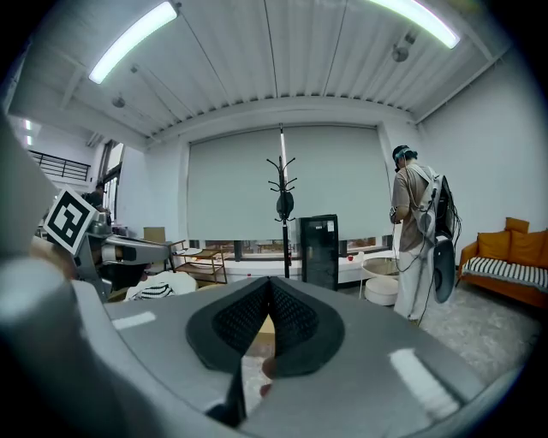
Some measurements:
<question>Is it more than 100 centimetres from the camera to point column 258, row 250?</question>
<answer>Yes.</answer>
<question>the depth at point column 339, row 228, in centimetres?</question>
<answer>167.6 centimetres.</answer>
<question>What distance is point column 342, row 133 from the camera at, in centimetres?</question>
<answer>169.0 centimetres.</answer>
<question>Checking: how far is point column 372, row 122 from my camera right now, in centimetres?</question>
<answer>155.8 centimetres.</answer>
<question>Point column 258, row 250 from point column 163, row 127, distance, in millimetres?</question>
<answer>2835 millimetres.</answer>
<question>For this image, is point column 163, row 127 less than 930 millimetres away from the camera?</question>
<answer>No.</answer>
